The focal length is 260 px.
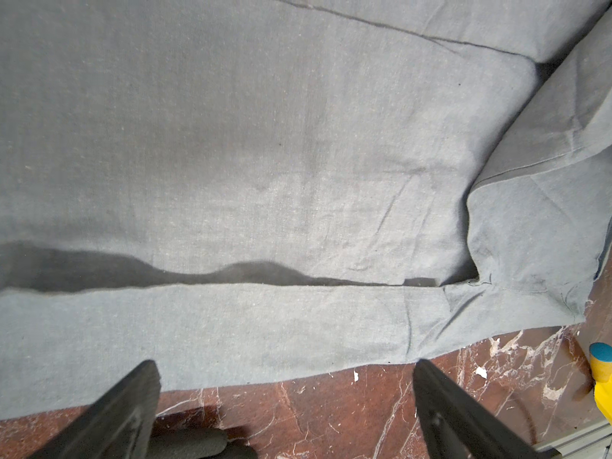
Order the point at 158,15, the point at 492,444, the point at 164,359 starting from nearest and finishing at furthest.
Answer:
the point at 492,444
the point at 158,15
the point at 164,359

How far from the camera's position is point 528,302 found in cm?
31.3

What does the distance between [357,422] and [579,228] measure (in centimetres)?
30.4

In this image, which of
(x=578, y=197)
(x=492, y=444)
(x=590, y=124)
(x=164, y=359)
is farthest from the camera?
(x=578, y=197)

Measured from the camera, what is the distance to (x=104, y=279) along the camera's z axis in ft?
0.47

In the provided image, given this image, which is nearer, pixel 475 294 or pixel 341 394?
pixel 341 394

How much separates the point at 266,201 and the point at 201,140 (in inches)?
2.14

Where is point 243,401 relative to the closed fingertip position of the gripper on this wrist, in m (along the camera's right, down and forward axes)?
(-0.044, 0.080, 0.112)

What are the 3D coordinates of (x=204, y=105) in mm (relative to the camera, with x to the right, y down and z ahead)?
(-61, -69, 149)

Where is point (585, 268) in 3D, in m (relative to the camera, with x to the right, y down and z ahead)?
(0.336, 0.044, 0.340)

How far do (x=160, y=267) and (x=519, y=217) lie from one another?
0.32m

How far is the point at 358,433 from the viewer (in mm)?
270

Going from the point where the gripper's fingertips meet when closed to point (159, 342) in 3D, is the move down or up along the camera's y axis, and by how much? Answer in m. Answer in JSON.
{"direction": "down", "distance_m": 0.019}

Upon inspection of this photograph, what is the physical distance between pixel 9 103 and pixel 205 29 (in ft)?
0.34

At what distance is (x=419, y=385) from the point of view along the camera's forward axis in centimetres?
9.3

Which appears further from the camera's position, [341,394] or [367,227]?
[341,394]

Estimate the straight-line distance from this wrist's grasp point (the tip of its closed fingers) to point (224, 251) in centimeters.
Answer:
9.6

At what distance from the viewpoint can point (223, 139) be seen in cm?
15.7

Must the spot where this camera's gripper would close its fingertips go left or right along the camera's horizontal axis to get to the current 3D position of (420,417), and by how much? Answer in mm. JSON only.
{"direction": "right", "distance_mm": 47}

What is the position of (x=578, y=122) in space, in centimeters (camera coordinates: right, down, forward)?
(19.9, -7.4, 20.6)

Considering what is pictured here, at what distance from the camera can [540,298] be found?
31.9 cm

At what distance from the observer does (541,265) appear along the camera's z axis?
0.30 m

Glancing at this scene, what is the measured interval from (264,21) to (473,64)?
163 millimetres

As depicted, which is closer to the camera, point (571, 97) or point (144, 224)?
point (144, 224)

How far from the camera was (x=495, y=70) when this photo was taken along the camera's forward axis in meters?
0.22

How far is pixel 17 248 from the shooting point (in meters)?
0.12

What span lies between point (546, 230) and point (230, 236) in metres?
0.32
